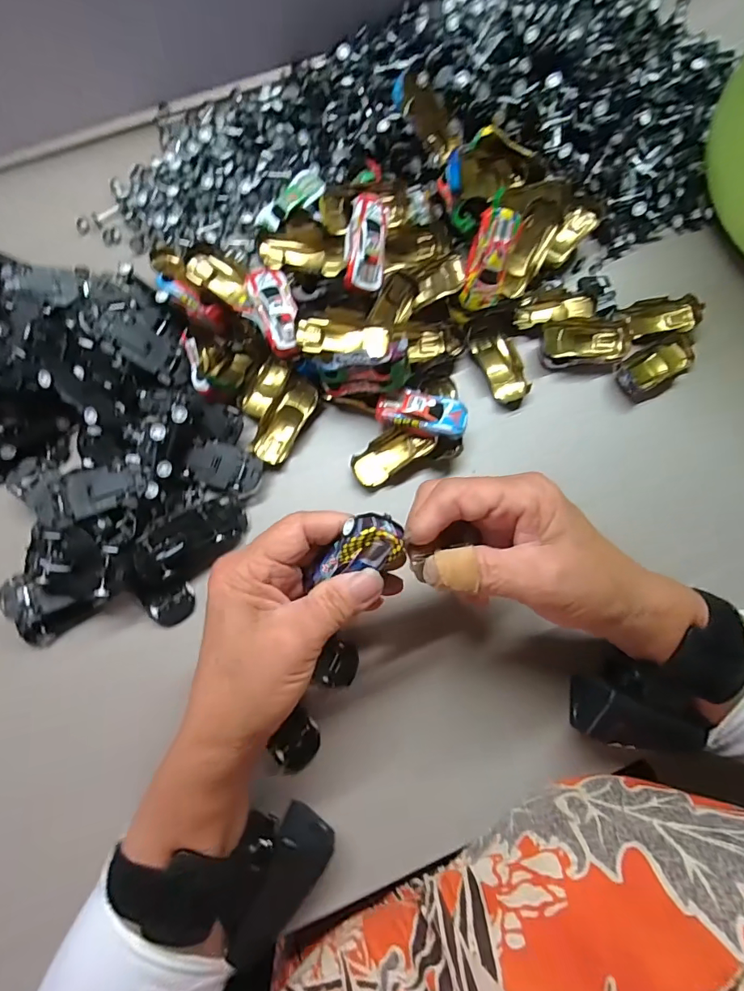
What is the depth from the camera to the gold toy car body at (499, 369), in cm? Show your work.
Edges: (478, 330), (519, 407)
Physical size across the line of sight ≈ 6.7 cm
Apparent size = √((519 - 478)² + (407 - 330)²) = 87 px
Focal length ≈ 460 px
Distance = focal length × physical size / apparent size = 460 × 6.7 / 87 = 35.4 cm
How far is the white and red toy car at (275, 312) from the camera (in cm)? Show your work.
Edges: (259, 267), (292, 358)
Physical size across the line of sight ≈ 6.6 cm
Apparent size = √((292 - 259)² + (358 - 267)²) = 97 px
Distance = focal length × physical size / apparent size = 460 × 6.6 / 97 = 31.3 cm
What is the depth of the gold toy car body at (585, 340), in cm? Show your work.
Edges: (540, 345), (630, 340)
Physical size across the line of sight ≈ 6.8 cm
Apparent size = √((630 - 540)² + (345 - 340)²) = 90 px
Distance = focal length × physical size / apparent size = 460 × 6.8 / 90 = 34.8 cm
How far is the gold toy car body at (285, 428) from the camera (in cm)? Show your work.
Edges: (311, 383), (262, 462)
Physical size across the line of sight ≈ 6.8 cm
Apparent size = √((311 - 262)² + (462 - 383)²) = 93 px
Distance = focal length × physical size / apparent size = 460 × 6.8 / 93 = 33.6 cm
